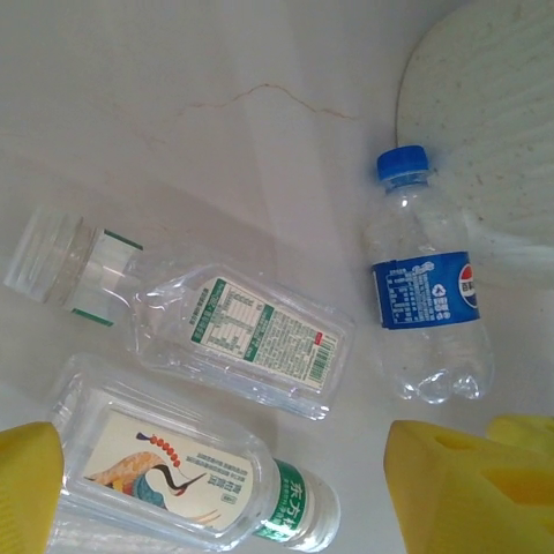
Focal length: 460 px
(1) If something struck the blue-capped Pepsi bottle at (434, 341) on its right as seen in the photo, would the blue-capped Pepsi bottle at (434, 341) move toward the edge or the middle of the frame?
Solution: The middle.
(2) To close the sideways distance to the blue-capped Pepsi bottle at (434, 341), should the arm shift left or right as seen by the wrist camera?
Solution: Right.
